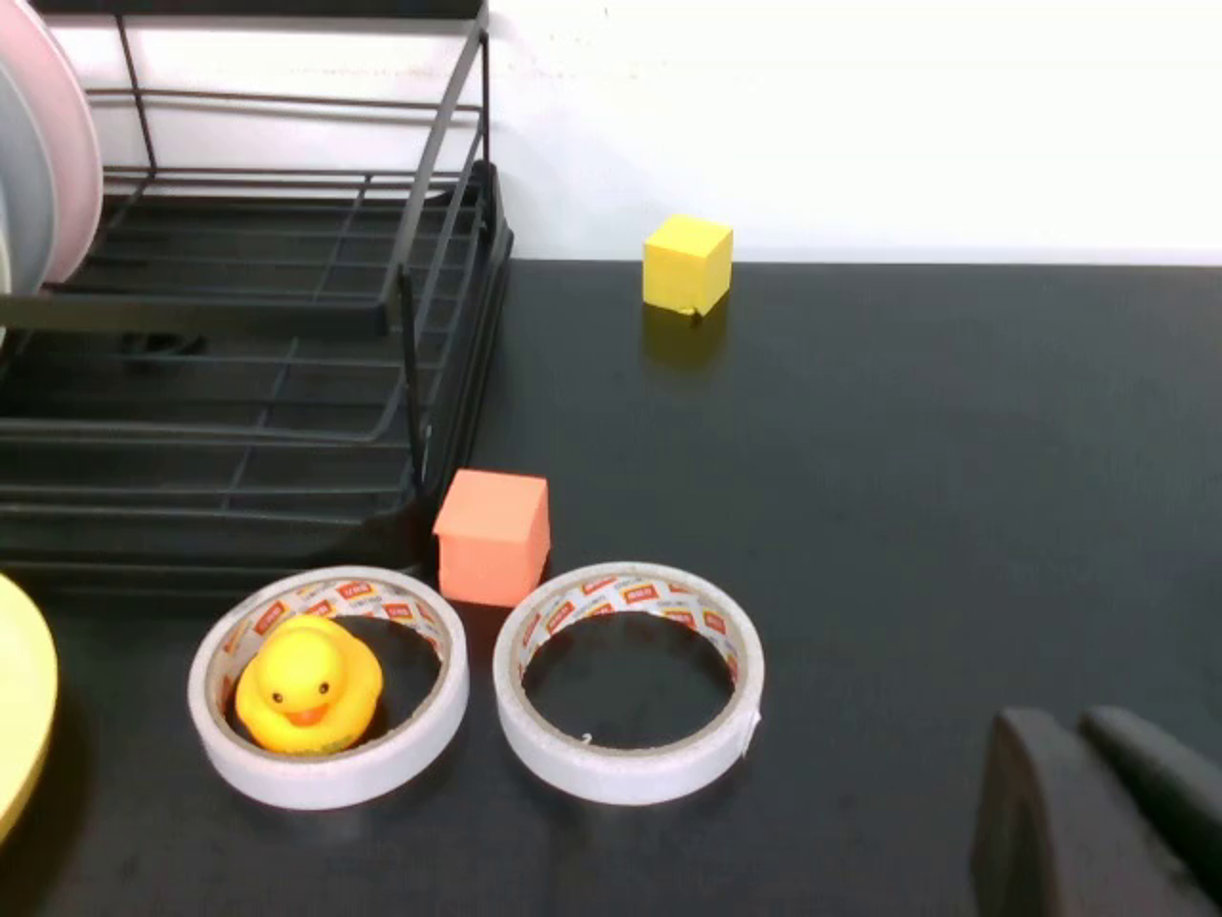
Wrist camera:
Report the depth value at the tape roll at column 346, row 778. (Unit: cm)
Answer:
37.4cm
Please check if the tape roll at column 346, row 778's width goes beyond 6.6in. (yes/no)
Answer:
no
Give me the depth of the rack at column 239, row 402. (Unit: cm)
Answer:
51.7cm
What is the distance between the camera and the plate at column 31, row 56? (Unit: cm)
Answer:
48.6cm
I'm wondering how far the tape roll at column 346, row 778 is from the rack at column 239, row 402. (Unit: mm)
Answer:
209mm
